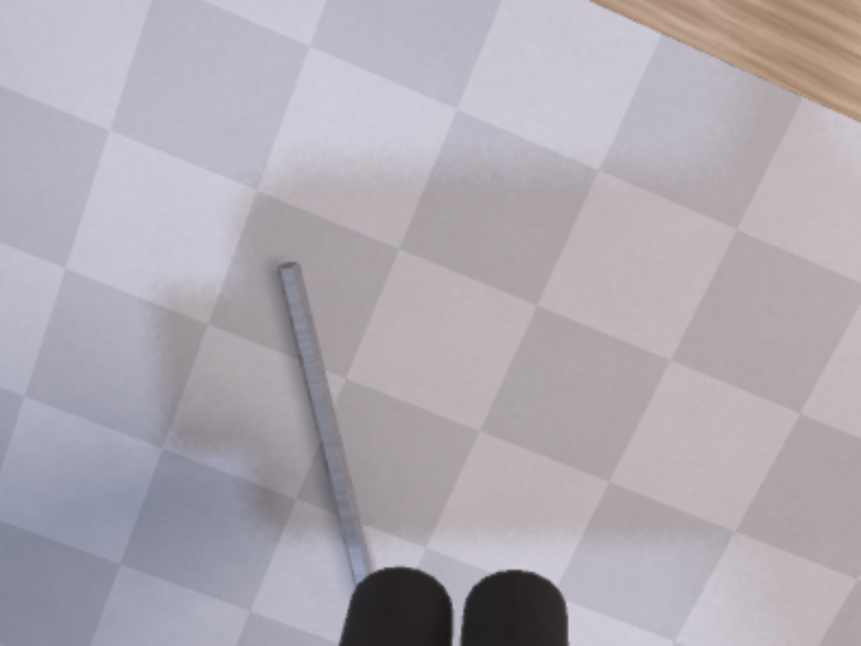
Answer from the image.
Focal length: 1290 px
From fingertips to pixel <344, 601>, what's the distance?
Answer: I estimate 59 mm.
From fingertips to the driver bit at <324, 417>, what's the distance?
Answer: I estimate 51 mm.
